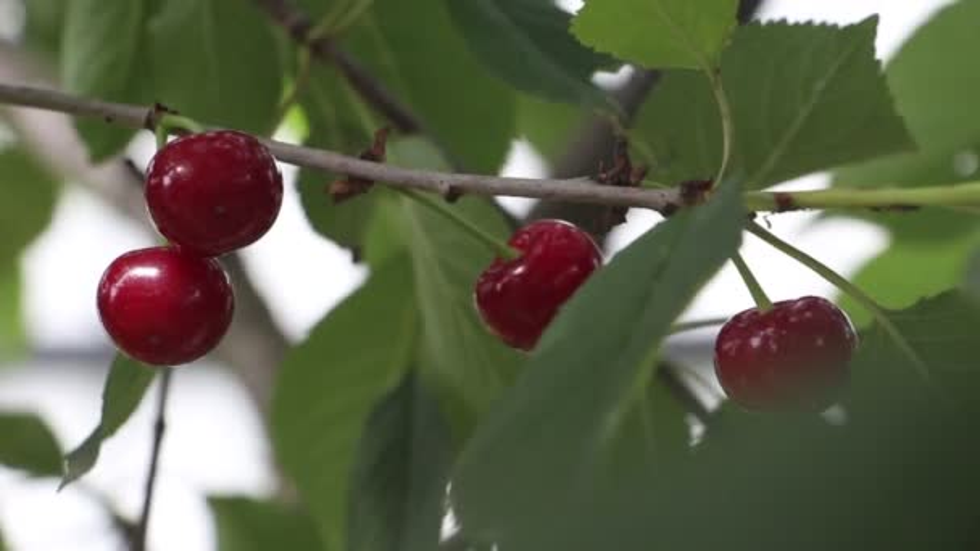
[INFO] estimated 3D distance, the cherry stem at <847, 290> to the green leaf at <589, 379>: 71 mm
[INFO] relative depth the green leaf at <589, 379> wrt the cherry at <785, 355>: -62 mm
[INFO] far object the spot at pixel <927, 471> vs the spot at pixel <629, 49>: the spot at pixel <629, 49>
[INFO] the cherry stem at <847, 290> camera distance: 298 mm
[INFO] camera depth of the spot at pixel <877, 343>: 313 mm
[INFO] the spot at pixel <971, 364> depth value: 303 mm
